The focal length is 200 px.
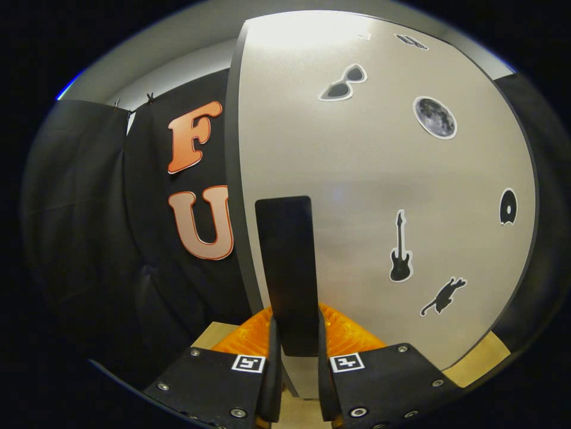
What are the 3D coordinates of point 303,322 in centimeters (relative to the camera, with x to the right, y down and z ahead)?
(1.1, 8.2, 11.0)

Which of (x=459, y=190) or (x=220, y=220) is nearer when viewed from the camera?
(x=459, y=190)

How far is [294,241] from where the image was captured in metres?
0.106

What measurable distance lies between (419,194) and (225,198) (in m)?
0.587

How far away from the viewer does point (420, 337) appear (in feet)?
0.446

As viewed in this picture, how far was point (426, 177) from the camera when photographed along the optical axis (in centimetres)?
12.1

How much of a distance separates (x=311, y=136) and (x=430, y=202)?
114mm

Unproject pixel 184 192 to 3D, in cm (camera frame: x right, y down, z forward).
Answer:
(-36.8, -9.4, 62.6)

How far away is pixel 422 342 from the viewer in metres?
0.135

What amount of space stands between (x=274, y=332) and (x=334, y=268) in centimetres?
7.5

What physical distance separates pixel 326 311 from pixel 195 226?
2.091 feet

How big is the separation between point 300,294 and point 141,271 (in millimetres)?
728

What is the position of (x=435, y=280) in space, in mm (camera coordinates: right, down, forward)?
(140, 70, 129)

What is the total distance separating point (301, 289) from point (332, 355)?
0.050 meters

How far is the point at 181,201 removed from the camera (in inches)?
24.96

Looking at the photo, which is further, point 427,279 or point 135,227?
point 135,227

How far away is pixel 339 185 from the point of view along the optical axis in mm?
136

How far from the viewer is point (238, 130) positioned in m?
0.145

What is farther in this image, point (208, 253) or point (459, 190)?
point (208, 253)

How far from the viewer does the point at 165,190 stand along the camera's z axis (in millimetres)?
628

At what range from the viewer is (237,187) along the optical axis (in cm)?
15.0
